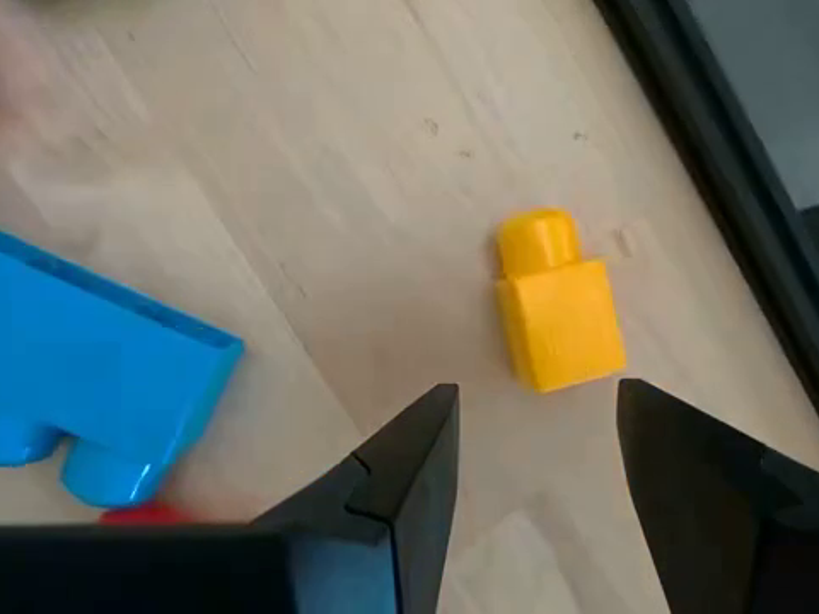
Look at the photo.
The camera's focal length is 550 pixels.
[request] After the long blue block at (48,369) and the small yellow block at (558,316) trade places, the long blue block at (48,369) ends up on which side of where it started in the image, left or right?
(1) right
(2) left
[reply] 1
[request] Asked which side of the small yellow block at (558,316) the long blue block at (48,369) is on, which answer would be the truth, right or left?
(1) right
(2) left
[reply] 2
